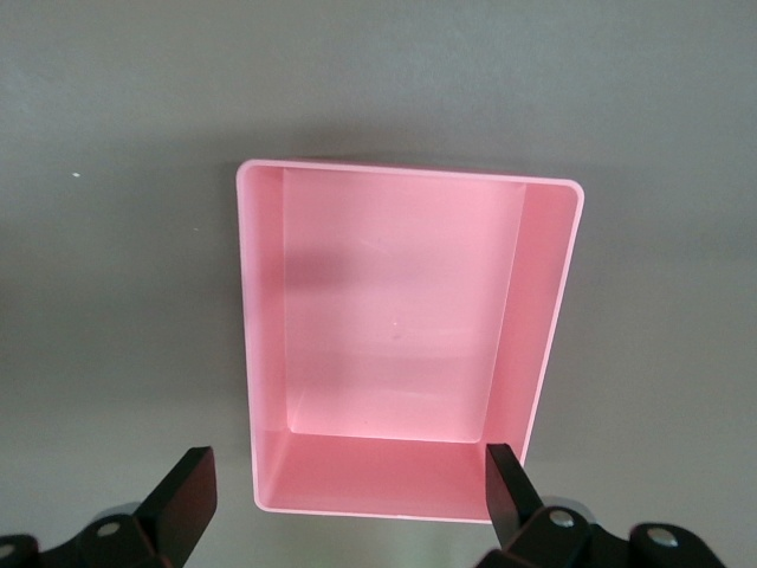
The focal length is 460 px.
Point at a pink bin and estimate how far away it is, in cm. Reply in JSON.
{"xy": [403, 286], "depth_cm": 44.6}
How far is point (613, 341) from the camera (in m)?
0.47
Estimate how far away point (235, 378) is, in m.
0.49
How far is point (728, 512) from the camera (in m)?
0.55
